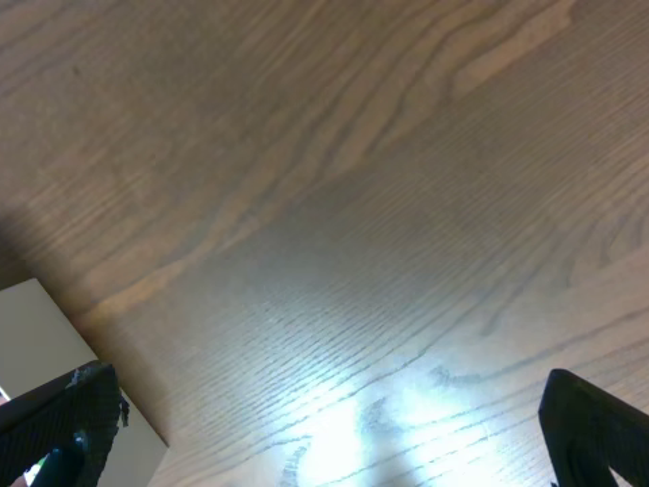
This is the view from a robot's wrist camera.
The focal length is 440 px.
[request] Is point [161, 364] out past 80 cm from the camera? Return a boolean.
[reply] False
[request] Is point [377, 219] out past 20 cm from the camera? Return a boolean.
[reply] True
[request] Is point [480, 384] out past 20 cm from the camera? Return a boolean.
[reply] True
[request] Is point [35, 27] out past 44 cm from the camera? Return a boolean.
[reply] False
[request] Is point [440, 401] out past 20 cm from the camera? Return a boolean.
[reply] True
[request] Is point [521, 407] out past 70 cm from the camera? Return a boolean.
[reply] False
